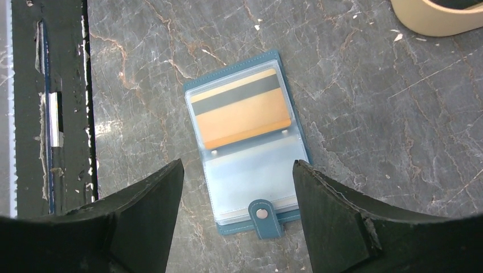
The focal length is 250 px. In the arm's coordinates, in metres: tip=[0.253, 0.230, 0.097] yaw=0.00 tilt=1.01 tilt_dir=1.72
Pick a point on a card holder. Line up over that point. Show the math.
Card holder: pixel (250, 140)
Where the gripper would land: (257, 164)
Offset right in the picture ≈ -0.007 m
Offset up in the picture ≈ 0.022 m
Picture right, in the arm's axes = (cos(yaw), sin(yaw)) = (cos(0.00), sin(0.00)) = (1.000, 0.000)
Picture up, in the arm's axes = (-sin(yaw), cos(yaw)) = (0.000, 1.000)
Move = offset right * picture right + offset up * picture up = -0.007 * (1.000, 0.000) + 0.022 * (0.000, 1.000) = (-0.007, 0.022) m
Target = tip + move = (0.253, 0.230) + (-0.007, 0.022) = (0.246, 0.252) m
Length of the move = sqrt((-0.007)^2 + 0.022^2) = 0.023 m
Lined up already (within 0.02 m)? 0.023 >= 0.02, so no
